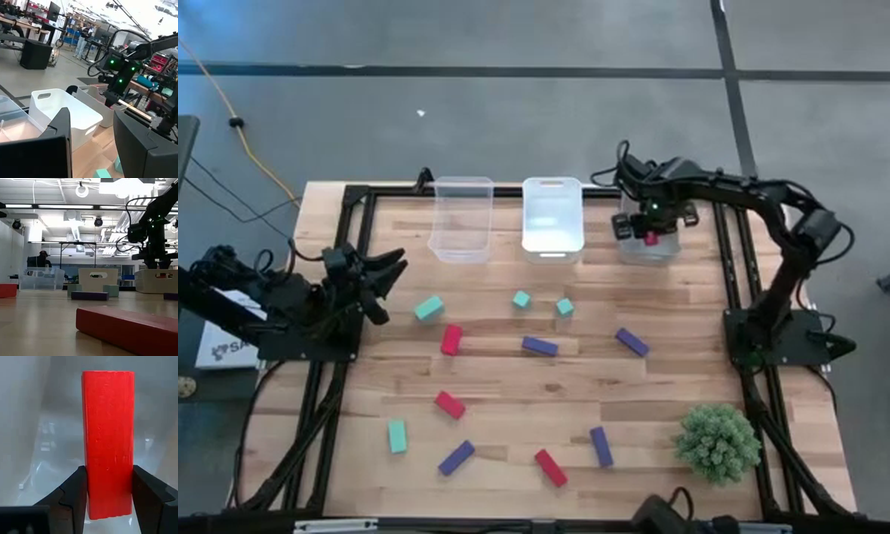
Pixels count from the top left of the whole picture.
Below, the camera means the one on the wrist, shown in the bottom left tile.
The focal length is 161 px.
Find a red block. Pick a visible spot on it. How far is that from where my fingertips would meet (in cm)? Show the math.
Where the fingertips would meet: at (108, 472), depth ≈ 10.9 cm
Red block: at (108, 430), depth ≈ 9.3 cm
Forward = object depth − fingertip depth = 9.3 − 10.9 = -1.6 cm
Right of the fingertips ≈ -0.2 cm
Down from the fingertips ≈ -2.7 cm
Straight-line distance = √(forward² + right² + down²) = √((-1.6)² + (-0.2)² + (-2.7)²) = 3.1 cm
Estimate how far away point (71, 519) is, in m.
0.064
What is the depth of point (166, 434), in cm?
15.8
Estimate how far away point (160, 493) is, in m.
0.067
